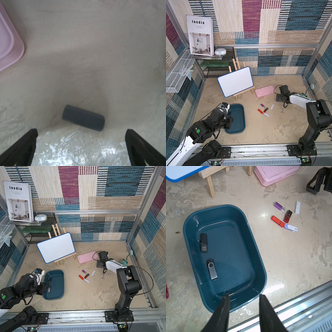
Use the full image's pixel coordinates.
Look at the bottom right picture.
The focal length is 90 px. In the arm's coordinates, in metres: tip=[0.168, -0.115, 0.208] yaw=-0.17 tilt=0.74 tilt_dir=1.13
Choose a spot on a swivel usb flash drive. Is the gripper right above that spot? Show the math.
Swivel usb flash drive: at (211, 269)
Going straight down, the gripper lands at: (230, 281)
Error right in the image ≈ -0.055 m
Error up in the image ≈ 0.031 m
Image right, in the arm's axes = (cos(yaw), sin(yaw)) = (cos(-0.17), sin(-0.17)) = (0.986, -0.169)
Image up, in the arm's axes = (-sin(yaw), cos(yaw)) = (0.169, 0.986)
Move = error right × image right + error up × image up = -0.055 × (0.986, -0.169) + 0.031 × (0.169, 0.986) = (-0.049, 0.040) m
Target = tip + move = (0.168, -0.115) + (-0.049, 0.040) = (0.119, -0.075) m
Length of the move = √((-0.049)² + 0.040²) = 0.063 m
Lined up (within 0.02 m)? 0.063 ≥ 0.02, so no
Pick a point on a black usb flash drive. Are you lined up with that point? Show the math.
Black usb flash drive: at (203, 242)
Going straight down, the gripper lands at: (230, 281)
Error right in the image ≈ -0.083 m
Error up in the image ≈ 0.104 m
Image right, in the arm's axes = (cos(yaw), sin(yaw)) = (cos(-0.17), sin(-0.17)) = (0.986, -0.169)
Image up, in the arm's axes = (-sin(yaw), cos(yaw)) = (0.169, 0.986)
Move = error right × image right + error up × image up = -0.083 × (0.986, -0.169) + 0.104 × (0.169, 0.986) = (-0.064, 0.117) m
Target = tip + move = (0.168, -0.115) + (-0.064, 0.117) = (0.104, 0.002) m
Length of the move = √((-0.064)² + 0.117²) = 0.133 m
Lined up (within 0.02 m)? 0.133 ≥ 0.02, so no
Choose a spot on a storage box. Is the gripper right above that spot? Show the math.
Storage box: at (255, 252)
Going straight down, the gripper lands at: (230, 281)
Error right in the image ≈ 0.063 m
Error up in the image ≈ 0.075 m
Image right, in the arm's axes = (cos(yaw), sin(yaw)) = (cos(-0.17), sin(-0.17)) = (0.986, -0.169)
Image up, in the arm's axes = (-sin(yaw), cos(yaw)) = (0.169, 0.986)
Move = error right × image right + error up × image up = 0.063 × (0.986, -0.169) + 0.075 × (0.169, 0.986) = (0.075, 0.063) m
Target = tip + move = (0.168, -0.115) + (0.075, 0.063) = (0.243, -0.052) m
Length of the move = √(0.075² + 0.063²) = 0.098 m
Lined up (within 0.02 m)? 0.098 ≥ 0.02, so no
